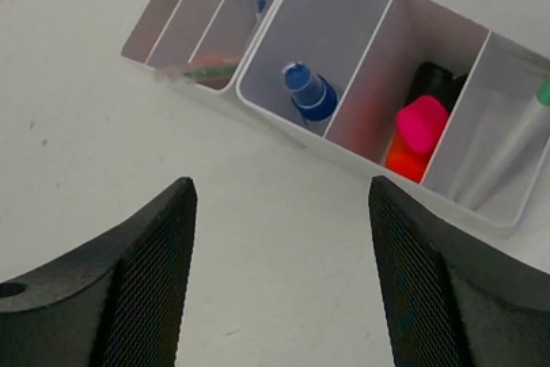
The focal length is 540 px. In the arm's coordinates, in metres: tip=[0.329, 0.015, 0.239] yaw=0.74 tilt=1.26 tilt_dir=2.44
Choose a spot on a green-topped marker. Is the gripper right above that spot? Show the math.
Green-topped marker: pixel (523, 127)
Spot straight below the gripper: (418, 255)
Offset right in the image: about 0.072 m
Offset up in the image: about 0.058 m
Image right, in the arm's axes = (cos(yaw), sin(yaw)) = (cos(0.74), sin(0.74)) = (0.738, 0.674)
Image up, in the arm's axes = (-sin(yaw), cos(yaw)) = (-0.674, 0.738)
Move = offset right * image right + offset up * image up = 0.072 * (0.738, 0.674) + 0.058 * (-0.674, 0.738) = (0.014, 0.091) m
New position = tip + move = (0.329, 0.015) + (0.014, 0.091) = (0.343, 0.106) m
Distance to move = sqrt(0.014^2 + 0.091^2) = 0.092 m
Lined up (within 0.02 m)? 0.092 >= 0.02, so no
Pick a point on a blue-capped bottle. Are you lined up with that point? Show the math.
Blue-capped bottle: pixel (308, 90)
Spot straight below the gripper: (418, 255)
Offset right in the image: about -0.027 m
Offset up in the image: about 0.071 m
Image right, in the arm's axes = (cos(yaw), sin(yaw)) = (cos(0.74), sin(0.74)) = (0.738, 0.674)
Image up, in the arm's axes = (-sin(yaw), cos(yaw)) = (-0.674, 0.738)
Move = offset right * image right + offset up * image up = -0.027 * (0.738, 0.674) + 0.071 * (-0.674, 0.738) = (-0.068, 0.034) m
New position = tip + move = (0.329, 0.015) + (-0.068, 0.034) = (0.261, 0.049) m
Distance to move = sqrt((-0.068)^2 + 0.034^2) = 0.076 m
Lined up (within 0.02 m)? 0.076 >= 0.02, so no
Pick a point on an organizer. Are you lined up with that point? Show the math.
Organizer: pixel (337, 12)
Spot straight below the gripper: (418, 255)
Offset right in the image: about -0.019 m
Offset up in the image: about 0.129 m
Image right, in the arm's axes = (cos(yaw), sin(yaw)) = (cos(0.74), sin(0.74)) = (0.738, 0.674)
Image up, in the arm's axes = (-sin(yaw), cos(yaw)) = (-0.674, 0.738)
Move = offset right * image right + offset up * image up = -0.019 * (0.738, 0.674) + 0.129 * (-0.674, 0.738) = (-0.101, 0.082) m
New position = tip + move = (0.329, 0.015) + (-0.101, 0.082) = (0.228, 0.097) m
Distance to move = sqrt((-0.101)^2 + 0.082^2) = 0.130 m
Lined up (within 0.02 m)? 0.130 >= 0.02, so no
